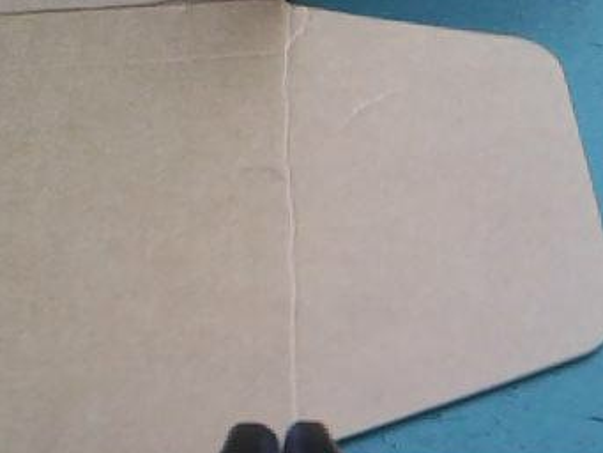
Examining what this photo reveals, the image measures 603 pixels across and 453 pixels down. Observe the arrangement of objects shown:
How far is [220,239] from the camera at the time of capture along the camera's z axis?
0.288m

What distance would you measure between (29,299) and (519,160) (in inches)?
6.68

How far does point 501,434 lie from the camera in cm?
25.1

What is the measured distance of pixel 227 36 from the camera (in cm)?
33.7

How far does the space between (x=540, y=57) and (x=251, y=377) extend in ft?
0.531

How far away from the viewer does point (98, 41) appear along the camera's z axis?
1.104 ft

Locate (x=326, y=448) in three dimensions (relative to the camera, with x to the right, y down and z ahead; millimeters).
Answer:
(3, 28, 109)

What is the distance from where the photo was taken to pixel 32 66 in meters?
0.330

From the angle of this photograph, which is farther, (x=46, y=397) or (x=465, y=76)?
(x=465, y=76)

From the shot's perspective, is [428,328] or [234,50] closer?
[428,328]

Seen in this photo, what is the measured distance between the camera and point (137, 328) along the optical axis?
0.888 feet

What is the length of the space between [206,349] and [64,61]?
0.134 m

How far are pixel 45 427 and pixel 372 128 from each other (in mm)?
149

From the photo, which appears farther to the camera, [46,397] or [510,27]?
[510,27]

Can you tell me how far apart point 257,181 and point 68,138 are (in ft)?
0.233

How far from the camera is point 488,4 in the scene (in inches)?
13.48

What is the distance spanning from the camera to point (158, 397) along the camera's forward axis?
0.258 meters

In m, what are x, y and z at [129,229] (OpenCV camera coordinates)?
(-0.058, 0.001, 0.291)

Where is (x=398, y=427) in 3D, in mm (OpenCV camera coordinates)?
(28, 58, 252)

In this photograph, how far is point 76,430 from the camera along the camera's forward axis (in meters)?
0.253
